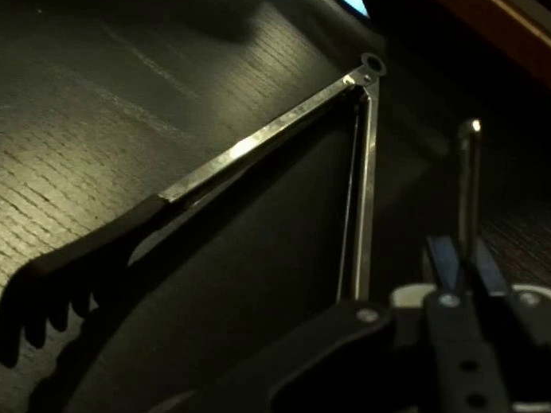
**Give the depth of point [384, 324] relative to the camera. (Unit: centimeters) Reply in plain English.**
Point [384, 324] sits about 11.5 cm away.

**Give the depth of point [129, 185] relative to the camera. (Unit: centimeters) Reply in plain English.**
Point [129, 185] sits about 27.0 cm away.

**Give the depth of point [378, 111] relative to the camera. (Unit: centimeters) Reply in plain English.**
Point [378, 111] sits about 39.4 cm away.

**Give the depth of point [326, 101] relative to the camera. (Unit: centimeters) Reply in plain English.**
Point [326, 101] sits about 34.6 cm away.

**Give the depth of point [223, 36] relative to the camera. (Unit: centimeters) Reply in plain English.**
Point [223, 36] sits about 37.7 cm away.

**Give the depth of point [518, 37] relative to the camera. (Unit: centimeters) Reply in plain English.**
Point [518, 37] sits about 48.3 cm away.

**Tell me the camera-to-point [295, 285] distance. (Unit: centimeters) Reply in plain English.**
Estimated at 27.1 cm.

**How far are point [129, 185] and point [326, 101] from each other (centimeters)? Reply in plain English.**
Somewhere around 13.3 cm.

